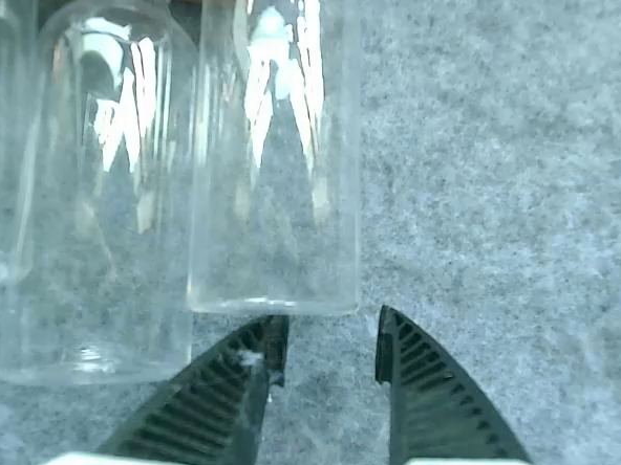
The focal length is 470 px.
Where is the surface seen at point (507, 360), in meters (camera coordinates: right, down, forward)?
(0.056, 0.037, 0.133)

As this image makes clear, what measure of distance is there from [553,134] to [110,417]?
153mm

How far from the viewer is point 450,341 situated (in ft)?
0.439

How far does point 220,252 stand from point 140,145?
41mm

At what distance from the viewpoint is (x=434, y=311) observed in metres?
0.135

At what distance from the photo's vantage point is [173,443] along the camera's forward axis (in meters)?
0.083

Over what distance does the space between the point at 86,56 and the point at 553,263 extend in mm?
155

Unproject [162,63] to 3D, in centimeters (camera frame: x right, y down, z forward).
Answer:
(-4.5, -5.2, 14.8)

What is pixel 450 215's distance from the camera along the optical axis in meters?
0.139

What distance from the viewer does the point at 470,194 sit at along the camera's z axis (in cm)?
14.0

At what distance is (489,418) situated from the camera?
85 mm

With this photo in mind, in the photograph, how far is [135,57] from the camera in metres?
0.149

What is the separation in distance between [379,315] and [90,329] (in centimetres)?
8.2

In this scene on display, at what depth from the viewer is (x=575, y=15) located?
0.148m

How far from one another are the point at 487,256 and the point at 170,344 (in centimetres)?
9.5

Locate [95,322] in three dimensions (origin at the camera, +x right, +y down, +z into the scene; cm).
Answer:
(-6.1, 2.6, 13.7)

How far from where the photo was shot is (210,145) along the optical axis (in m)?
0.144

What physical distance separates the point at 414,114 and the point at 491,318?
2.56 inches
